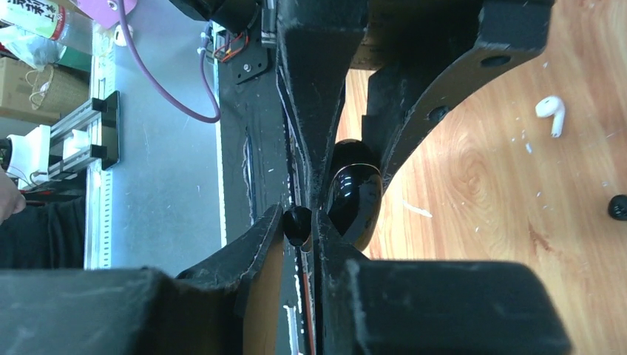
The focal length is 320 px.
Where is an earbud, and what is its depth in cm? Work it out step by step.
Position in the image: (549, 107)
Endpoints: (543, 99), (562, 126)
Span in pixels = √((562 − 543)² + (126 − 99)²) = 33 px
Actual span ≈ 2.6 cm
Depth = focal length × actual span / span in pixels = 320 × 2.6 / 33 = 25.2 cm
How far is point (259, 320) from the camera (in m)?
0.077
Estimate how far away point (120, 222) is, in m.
0.623
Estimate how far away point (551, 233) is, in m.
0.246
